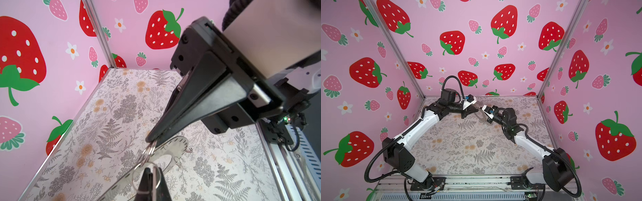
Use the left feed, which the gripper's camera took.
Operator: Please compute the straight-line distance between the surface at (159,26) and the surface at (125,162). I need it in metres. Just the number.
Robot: 0.576
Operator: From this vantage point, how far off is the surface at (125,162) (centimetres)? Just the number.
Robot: 37.1
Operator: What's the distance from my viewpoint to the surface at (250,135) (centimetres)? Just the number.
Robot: 41.8
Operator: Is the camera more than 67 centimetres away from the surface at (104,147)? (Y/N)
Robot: N
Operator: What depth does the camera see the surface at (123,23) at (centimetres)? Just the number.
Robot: 59.9
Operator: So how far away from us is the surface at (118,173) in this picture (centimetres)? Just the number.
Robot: 34.9
